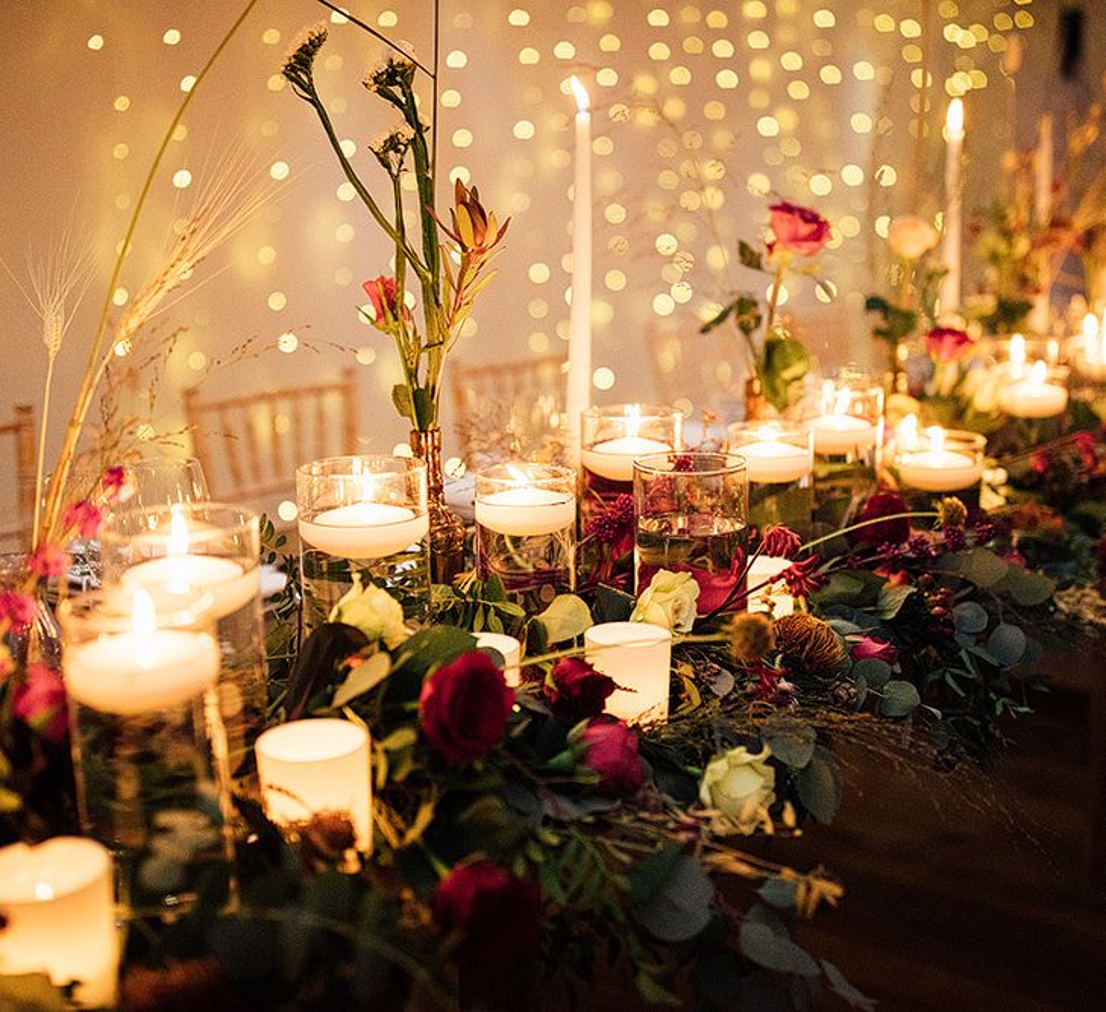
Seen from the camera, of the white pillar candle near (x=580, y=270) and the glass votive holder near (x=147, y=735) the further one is the white pillar candle.
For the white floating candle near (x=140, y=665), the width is seventy-seven millimetres.
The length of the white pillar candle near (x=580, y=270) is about three hundred six millimetres.
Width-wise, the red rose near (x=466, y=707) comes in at sixty-one millimetres.
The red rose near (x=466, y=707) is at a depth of one thousand twenty-one millimetres.
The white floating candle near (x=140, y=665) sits nine hundred forty-six millimetres from the camera.
